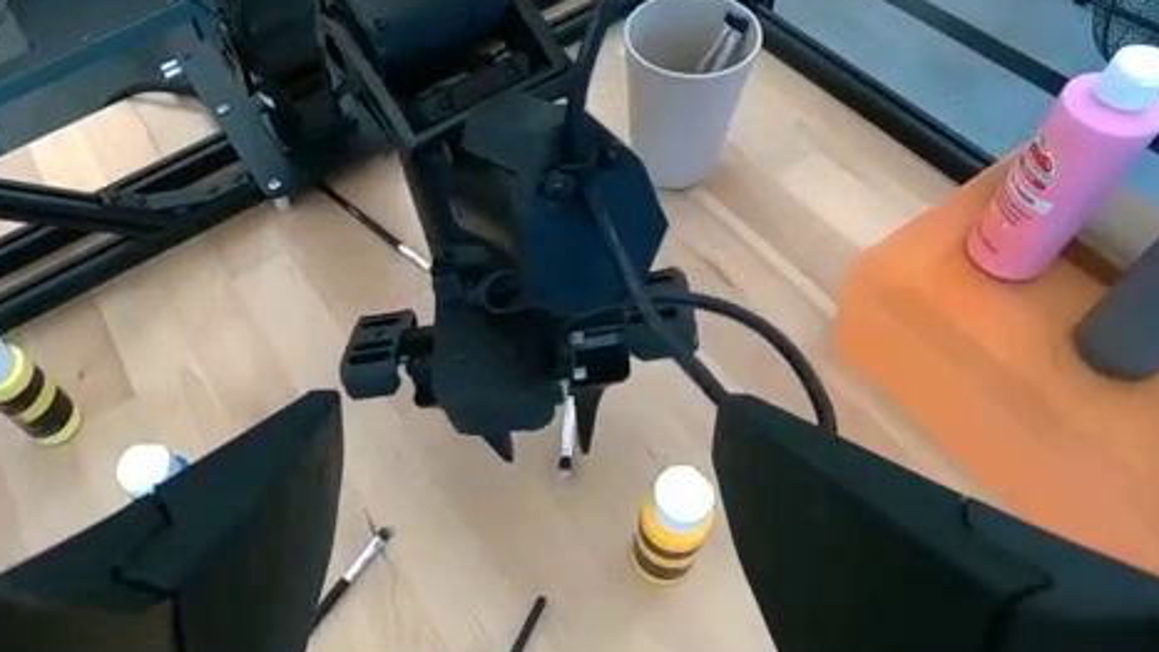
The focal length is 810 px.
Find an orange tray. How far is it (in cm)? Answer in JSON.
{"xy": [1098, 454], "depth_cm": 46.1}
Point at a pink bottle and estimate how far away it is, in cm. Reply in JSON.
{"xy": [1103, 125], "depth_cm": 42.4}
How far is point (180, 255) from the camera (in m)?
0.616
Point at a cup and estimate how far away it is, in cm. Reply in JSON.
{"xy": [682, 98], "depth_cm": 51.6}
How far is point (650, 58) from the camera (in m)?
0.556
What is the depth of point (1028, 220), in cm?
48.7
